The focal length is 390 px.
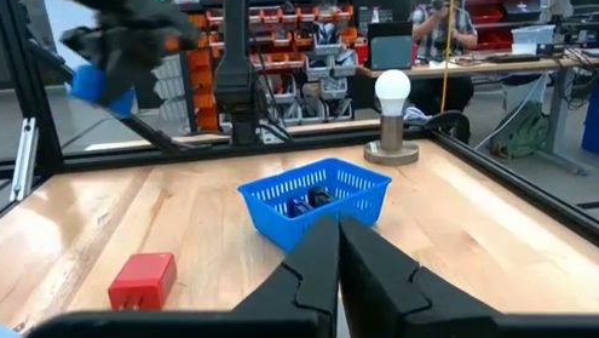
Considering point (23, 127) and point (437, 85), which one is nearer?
point (23, 127)

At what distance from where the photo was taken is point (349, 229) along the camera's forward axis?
93 millimetres

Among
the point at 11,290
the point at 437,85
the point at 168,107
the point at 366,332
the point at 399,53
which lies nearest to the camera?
the point at 366,332

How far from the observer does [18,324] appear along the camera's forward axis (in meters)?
0.344

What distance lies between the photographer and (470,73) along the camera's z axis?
216.0 cm

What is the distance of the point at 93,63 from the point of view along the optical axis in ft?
1.330

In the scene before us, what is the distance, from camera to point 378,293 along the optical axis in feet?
0.219

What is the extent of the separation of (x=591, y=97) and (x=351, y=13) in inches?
71.75

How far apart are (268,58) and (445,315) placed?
7.141 ft

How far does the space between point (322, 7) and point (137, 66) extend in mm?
1924

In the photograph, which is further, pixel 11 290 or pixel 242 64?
pixel 242 64

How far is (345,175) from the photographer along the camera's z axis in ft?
1.714

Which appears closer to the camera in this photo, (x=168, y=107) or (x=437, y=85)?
(x=437, y=85)

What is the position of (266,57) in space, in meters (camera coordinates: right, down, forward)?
(-0.179, -0.609, 2.136)

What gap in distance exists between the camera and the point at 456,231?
17.66 inches

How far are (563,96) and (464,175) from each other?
245.4 cm

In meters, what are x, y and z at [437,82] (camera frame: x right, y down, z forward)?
(0.823, -0.513, 2.336)

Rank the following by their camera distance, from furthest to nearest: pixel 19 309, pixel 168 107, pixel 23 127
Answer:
pixel 168 107, pixel 23 127, pixel 19 309

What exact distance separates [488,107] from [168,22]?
3.671 metres

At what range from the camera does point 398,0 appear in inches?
146.37

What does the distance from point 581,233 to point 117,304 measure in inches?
18.77

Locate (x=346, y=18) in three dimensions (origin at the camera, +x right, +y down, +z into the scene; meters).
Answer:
(0.263, -0.836, 2.173)

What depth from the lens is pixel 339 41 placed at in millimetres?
2172
